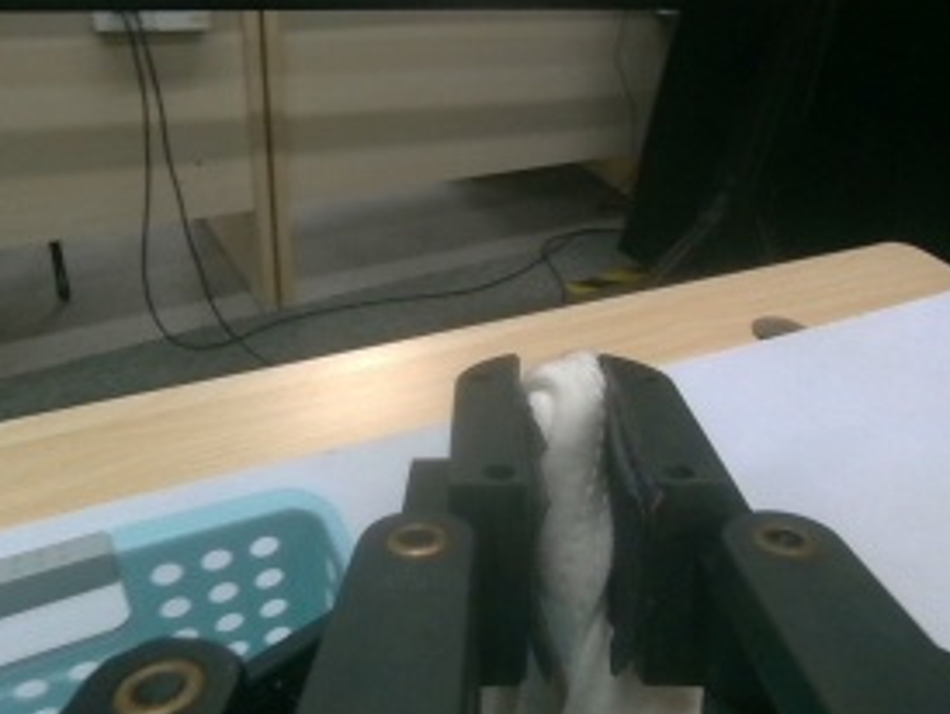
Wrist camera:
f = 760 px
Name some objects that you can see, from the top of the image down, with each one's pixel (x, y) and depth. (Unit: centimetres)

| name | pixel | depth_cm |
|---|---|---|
| white power socket | [157, 22] | 114.8 |
| black cable | [140, 46] | 115.3 |

